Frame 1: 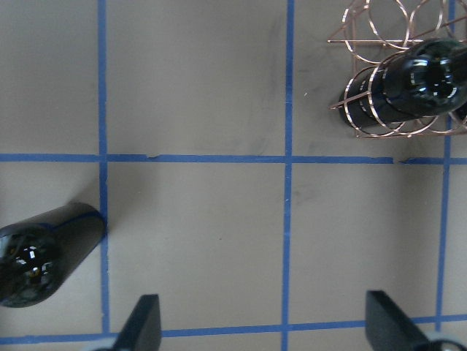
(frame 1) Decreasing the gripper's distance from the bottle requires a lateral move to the left.
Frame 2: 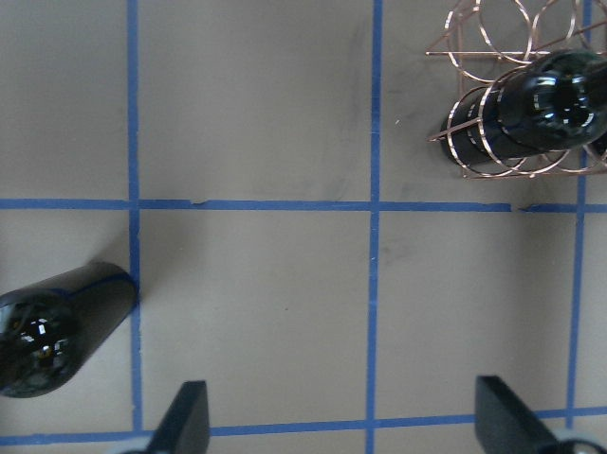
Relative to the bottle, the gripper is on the right.
